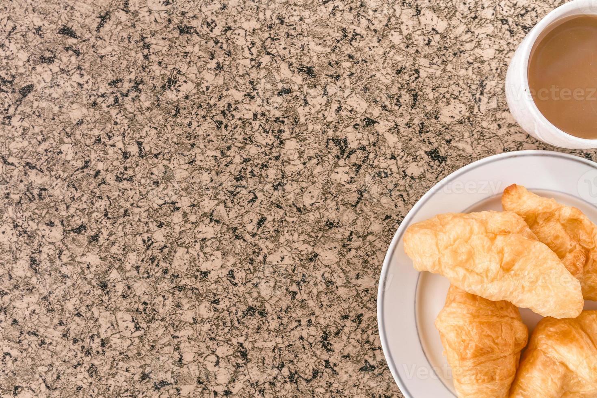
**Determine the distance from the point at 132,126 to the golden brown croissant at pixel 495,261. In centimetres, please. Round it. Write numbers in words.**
Thirty centimetres.

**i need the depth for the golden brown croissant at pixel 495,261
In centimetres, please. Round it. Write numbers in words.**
Thirty-five centimetres.

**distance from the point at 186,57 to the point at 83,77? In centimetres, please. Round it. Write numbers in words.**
Nine centimetres.

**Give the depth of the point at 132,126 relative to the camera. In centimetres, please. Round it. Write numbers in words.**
Forty-three centimetres.

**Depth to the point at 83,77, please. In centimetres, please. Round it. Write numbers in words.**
Forty-four centimetres.

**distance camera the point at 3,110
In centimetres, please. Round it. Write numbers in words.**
Forty-four centimetres.

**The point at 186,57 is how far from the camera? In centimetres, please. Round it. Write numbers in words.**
Forty-three centimetres.

